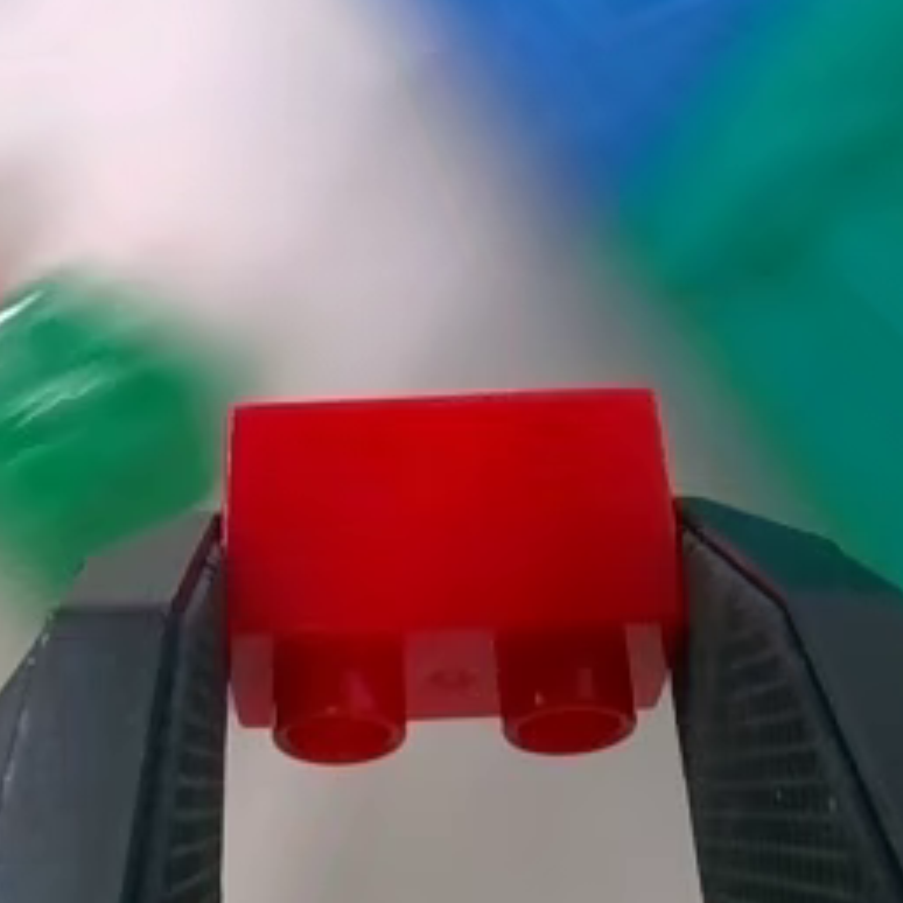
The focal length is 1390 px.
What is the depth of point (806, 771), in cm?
6.8
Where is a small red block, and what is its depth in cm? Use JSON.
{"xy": [446, 558], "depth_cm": 9.4}
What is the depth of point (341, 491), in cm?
9.6
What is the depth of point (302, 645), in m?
0.094
